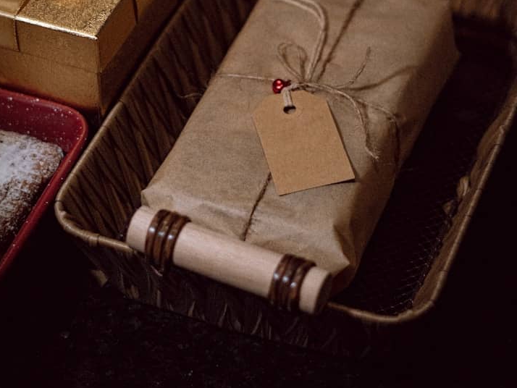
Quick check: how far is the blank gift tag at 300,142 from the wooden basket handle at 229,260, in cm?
about 12.8 centimetres
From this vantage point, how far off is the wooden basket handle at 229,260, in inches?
about 37.3 inches
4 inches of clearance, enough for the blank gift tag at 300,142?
yes
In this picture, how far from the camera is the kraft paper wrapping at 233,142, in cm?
about 105.3 centimetres
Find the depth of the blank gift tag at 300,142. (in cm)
about 104.1 centimetres
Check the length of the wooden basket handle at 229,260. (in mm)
about 139 millimetres
